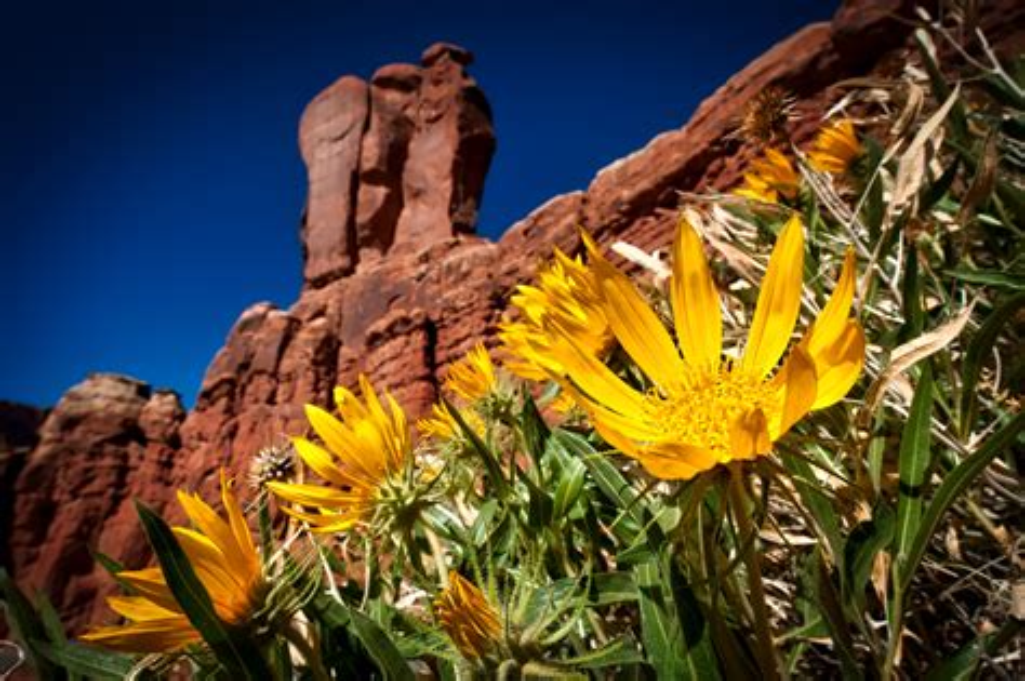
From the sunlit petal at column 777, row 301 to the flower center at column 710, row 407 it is 3.1 centimeters.
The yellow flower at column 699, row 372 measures 7.2 centimeters across.
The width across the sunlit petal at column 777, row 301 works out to 1.0 centimeters.
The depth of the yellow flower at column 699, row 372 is 20.0 centimeters.
